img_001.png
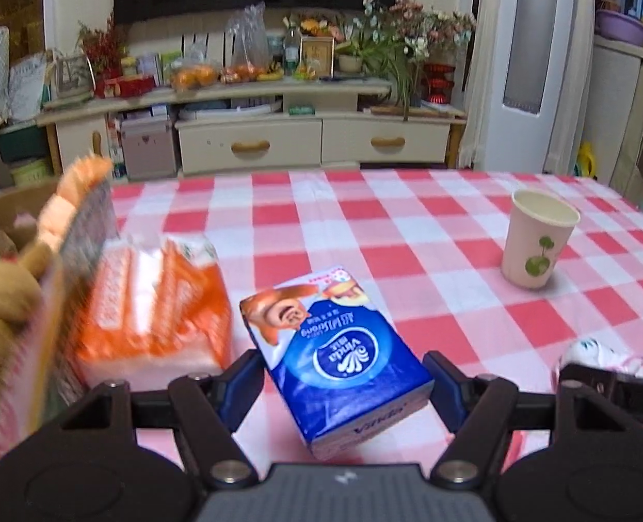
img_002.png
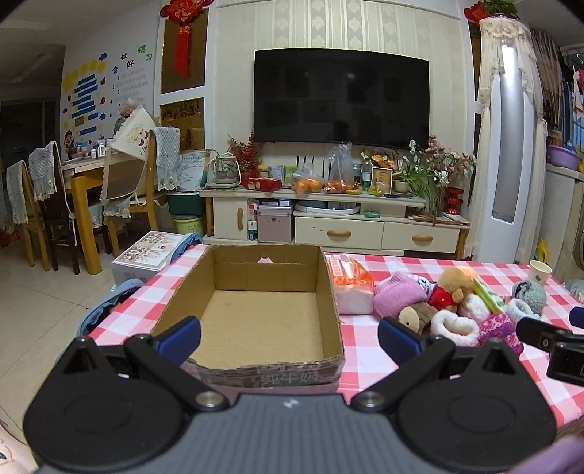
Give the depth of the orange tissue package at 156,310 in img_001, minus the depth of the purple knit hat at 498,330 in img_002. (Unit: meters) -0.111 m
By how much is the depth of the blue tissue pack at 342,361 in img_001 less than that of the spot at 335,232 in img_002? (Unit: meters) 1.375 m
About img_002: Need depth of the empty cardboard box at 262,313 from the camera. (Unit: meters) 0.447 m
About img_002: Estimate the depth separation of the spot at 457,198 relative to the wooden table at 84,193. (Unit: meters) 0.279 m
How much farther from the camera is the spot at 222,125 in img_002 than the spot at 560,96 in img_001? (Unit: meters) 0.457 m
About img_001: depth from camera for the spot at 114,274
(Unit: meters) 0.211 m
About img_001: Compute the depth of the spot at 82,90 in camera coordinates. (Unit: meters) 1.143 m
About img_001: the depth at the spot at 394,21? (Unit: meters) 1.283 m
